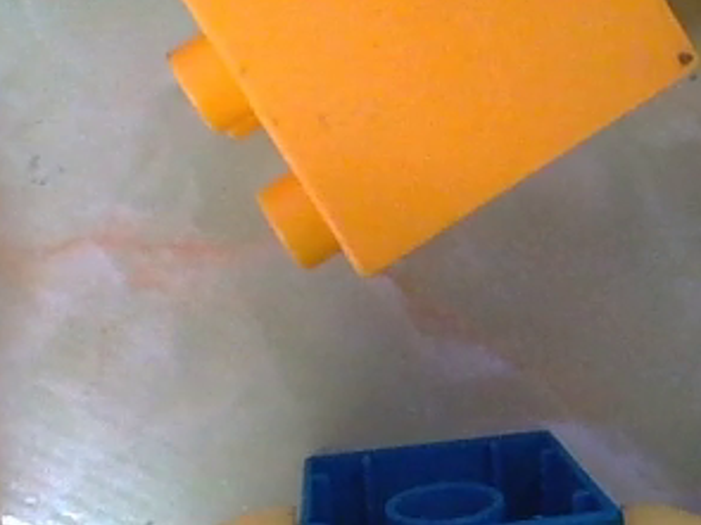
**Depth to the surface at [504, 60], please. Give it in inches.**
In this image, the depth of the surface at [504, 60] is roughly 3.3 inches.

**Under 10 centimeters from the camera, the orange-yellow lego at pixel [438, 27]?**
Yes

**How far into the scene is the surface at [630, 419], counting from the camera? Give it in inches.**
The z-distance from the camera to the surface at [630, 419] is 4.7 inches.

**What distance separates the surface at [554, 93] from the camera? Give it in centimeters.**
The camera is separated from the surface at [554, 93] by 8.4 centimeters.

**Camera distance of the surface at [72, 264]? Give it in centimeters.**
From the viewpoint of this photo, the surface at [72, 264] is 11.7 centimeters away.

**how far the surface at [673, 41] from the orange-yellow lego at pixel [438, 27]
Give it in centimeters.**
The estimated distance from the orange-yellow lego at pixel [438, 27] to the surface at [673, 41] is 2.2 centimeters.

